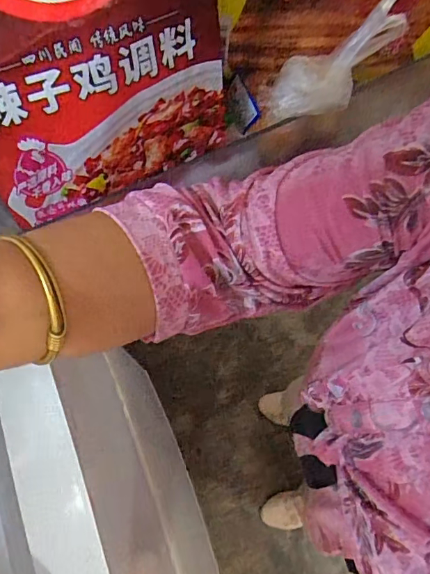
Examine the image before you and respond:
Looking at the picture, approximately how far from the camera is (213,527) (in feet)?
4.068

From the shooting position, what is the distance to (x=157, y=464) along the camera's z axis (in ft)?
4.181

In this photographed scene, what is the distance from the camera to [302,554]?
1.218 meters

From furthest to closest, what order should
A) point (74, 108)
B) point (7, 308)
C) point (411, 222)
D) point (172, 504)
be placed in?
point (172, 504)
point (74, 108)
point (411, 222)
point (7, 308)

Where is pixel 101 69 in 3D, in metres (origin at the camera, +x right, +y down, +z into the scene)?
(-0.063, -0.120, 0.260)

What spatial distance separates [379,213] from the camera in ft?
0.790

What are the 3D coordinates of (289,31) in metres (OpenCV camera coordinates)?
(0.052, -0.179, 0.335)

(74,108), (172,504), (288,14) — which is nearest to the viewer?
(74,108)

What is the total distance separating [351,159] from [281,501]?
1.134 m

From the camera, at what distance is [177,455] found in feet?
4.241

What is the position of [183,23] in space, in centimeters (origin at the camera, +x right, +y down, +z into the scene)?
(-1.8, -15.0, 27.0)

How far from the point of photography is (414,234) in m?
0.246

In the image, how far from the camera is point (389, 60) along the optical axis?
0.360 meters

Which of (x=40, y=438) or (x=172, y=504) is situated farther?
(x=172, y=504)

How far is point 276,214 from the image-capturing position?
26.3 centimetres

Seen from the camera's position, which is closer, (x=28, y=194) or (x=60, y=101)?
(x=60, y=101)

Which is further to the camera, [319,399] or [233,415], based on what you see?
[233,415]

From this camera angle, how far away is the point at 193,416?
133.2 centimetres

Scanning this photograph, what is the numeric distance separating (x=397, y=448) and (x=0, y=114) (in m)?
0.299

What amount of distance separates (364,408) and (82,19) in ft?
0.951

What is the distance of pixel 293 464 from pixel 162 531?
38.0 cm

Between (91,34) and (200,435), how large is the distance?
120.6 cm
